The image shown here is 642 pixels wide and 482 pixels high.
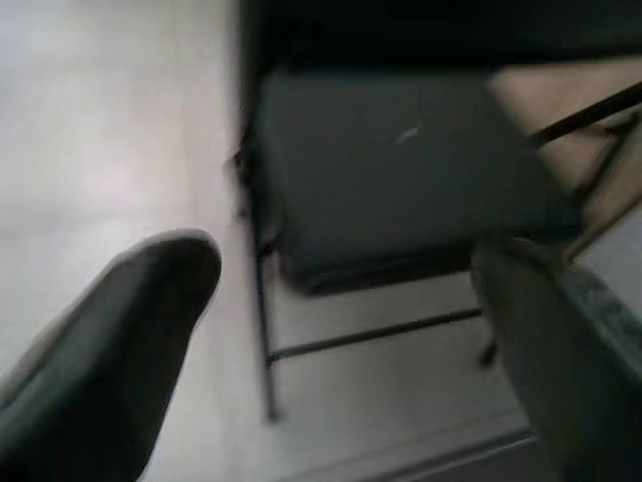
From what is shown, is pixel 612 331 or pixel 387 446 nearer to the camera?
pixel 612 331

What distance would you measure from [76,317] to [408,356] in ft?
2.65

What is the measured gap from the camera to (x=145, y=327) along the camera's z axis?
6.7cm

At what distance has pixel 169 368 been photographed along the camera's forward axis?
0.248ft

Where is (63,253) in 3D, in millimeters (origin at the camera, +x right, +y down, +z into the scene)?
(-538, 36, 845)

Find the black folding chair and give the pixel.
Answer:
(391, 171)

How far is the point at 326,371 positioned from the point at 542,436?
73.7 cm

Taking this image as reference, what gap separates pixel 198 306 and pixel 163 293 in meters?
0.02

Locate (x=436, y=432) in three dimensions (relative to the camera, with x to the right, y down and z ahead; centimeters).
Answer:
(21.9, 37.1, 76.8)

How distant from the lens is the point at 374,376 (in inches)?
31.08

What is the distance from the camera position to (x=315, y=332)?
806 mm

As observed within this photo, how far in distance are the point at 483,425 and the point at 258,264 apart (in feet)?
1.83

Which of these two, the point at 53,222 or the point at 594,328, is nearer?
the point at 594,328

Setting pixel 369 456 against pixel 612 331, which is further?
pixel 369 456

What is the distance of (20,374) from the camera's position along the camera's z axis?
0.06 meters

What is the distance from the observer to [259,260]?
0.53 meters

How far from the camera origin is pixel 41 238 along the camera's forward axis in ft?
2.85

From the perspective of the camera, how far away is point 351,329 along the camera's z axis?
0.82 meters
